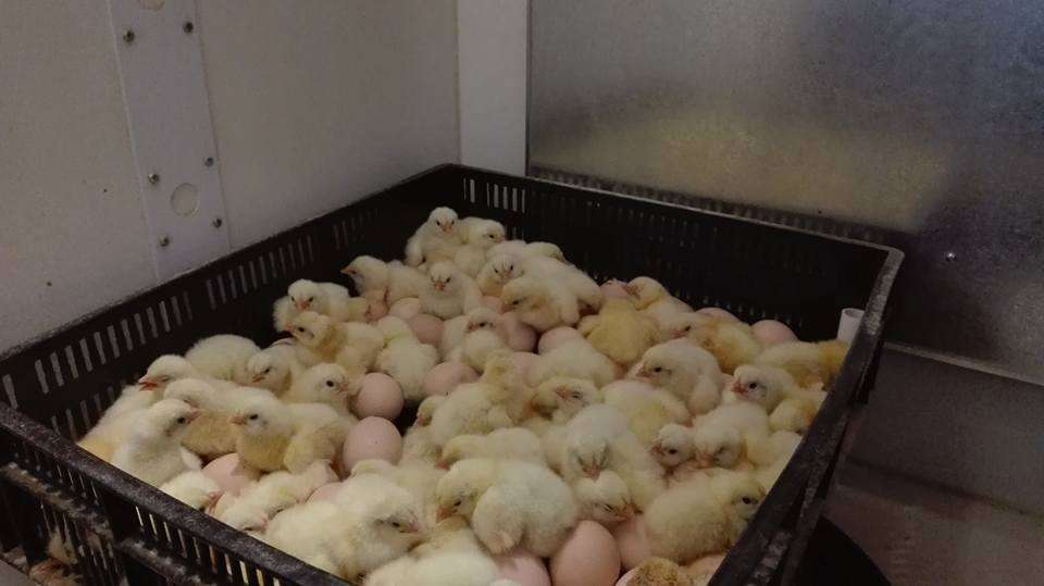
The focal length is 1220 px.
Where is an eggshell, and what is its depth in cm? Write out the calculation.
Pixel: (372, 443)
Edge pixels: (343, 450), (401, 436)
Size in pixels = sqrt((401 - 343)^2 + (450 - 436)^2) = 60 px
Actual size: about 4.5 cm
Depth = focal length * actual size / size in pixels = 1220 * 4.5 / 60 = 91.5 cm
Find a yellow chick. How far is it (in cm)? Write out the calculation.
Pixel: (620, 332)
Edge pixels: (581, 321), (658, 341)
Size in pixels = sqrt((658 - 581)^2 + (341 - 321)^2) = 80 px
Actual size: about 6.5 cm
Depth = focal length * actual size / size in pixels = 1220 * 6.5 / 80 = 99.1 cm
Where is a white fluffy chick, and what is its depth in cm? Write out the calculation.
Pixel: (509, 503)
Edge pixels: (438, 482), (574, 524)
Size in pixels = sqrt((574 - 438)^2 + (524 - 482)^2) = 142 px
Actual size: about 9.3 cm
Depth = focal length * actual size / size in pixels = 1220 * 9.3 / 142 = 79.9 cm
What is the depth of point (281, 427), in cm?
86.8
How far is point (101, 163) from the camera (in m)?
0.884
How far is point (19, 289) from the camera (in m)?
0.852
